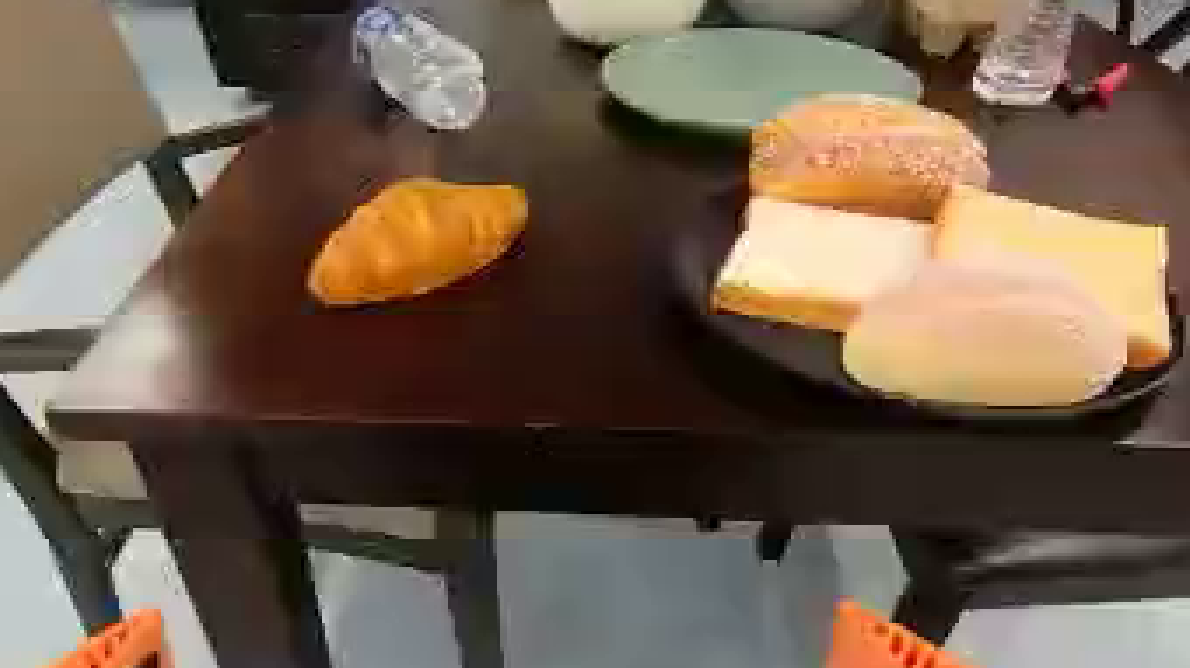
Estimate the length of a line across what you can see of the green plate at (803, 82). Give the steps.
True size ≈ 25.5 cm
Endpoints: (603, 82), (918, 82)
Size in pixels = 918 - 603 = 315 px
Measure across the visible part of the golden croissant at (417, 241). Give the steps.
True size ≈ 6.1 cm
Endpoints: (407, 180), (426, 290)
Size in pixels = √((426 - 407)² + (290 - 180)²) = 112 px
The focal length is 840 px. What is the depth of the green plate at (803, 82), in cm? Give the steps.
Distance from the camera = focal length × true size / size in pixels = 840 × 25.5 / 315 = 68.0 cm
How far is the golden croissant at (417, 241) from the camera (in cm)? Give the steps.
Distance from the camera = focal length × true size / size in pixels = 840 × 6.1 / 112 = 45.8 cm
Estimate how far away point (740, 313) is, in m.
0.430
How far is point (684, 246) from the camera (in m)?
0.478
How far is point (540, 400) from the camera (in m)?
0.384
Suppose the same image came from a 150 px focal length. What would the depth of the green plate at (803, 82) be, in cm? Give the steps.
Distance from the camera = focal length × true size / size in pixels = 150 × 25.5 / 315 = 12.1 cm
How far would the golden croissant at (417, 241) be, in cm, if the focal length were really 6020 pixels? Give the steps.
Distance from the camera = focal length × true size / size in pixels = 6020 × 6.1 / 112 = 327.9 cm
